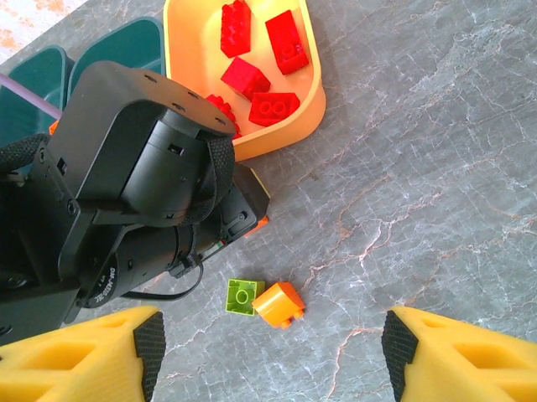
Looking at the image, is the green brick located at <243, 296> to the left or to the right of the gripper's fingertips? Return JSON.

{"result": "left"}

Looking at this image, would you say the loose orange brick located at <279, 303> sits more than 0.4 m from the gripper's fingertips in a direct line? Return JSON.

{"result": false}

